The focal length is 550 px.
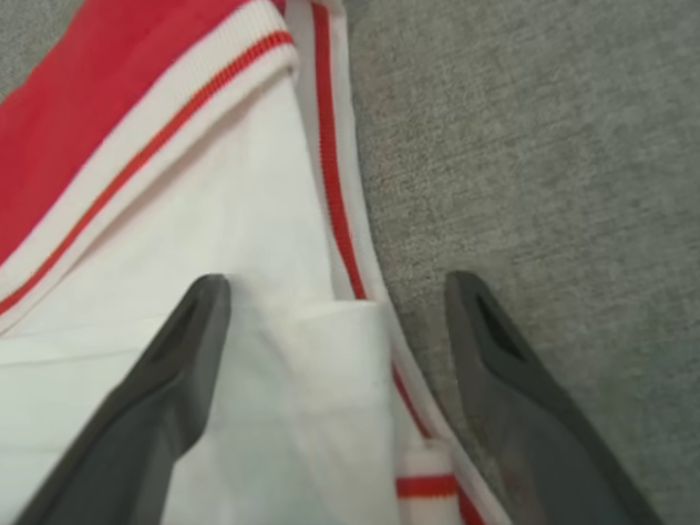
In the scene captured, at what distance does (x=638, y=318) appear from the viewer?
0.097 metres

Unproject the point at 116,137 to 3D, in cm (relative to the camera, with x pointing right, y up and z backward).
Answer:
(-5.7, 3.0, -12.9)

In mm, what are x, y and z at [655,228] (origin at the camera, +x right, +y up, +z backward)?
(52, 6, -97)

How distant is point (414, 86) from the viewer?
0.373ft

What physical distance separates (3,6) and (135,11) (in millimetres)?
66

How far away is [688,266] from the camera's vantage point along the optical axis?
0.095m

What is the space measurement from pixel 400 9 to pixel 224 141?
48mm

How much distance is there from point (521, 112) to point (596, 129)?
1.4 centimetres

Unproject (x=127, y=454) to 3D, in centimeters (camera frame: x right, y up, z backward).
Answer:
(-2.8, -2.4, -6.8)

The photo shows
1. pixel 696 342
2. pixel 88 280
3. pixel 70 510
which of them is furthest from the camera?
pixel 88 280

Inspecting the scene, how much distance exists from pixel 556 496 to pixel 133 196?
0.341 ft

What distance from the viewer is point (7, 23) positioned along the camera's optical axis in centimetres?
15.8

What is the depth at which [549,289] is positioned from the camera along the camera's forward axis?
102 mm

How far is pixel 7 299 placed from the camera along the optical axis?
0.460 ft

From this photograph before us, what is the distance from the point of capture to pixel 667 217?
97mm

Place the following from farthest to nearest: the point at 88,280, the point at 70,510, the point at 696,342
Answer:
the point at 88,280, the point at 696,342, the point at 70,510

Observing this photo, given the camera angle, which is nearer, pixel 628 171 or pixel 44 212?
pixel 628 171

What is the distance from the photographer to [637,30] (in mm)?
101

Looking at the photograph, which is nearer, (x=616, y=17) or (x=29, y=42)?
(x=616, y=17)

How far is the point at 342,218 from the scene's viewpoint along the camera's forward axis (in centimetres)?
11.3

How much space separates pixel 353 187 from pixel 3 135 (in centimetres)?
10.5

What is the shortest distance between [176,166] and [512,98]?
2.95 inches
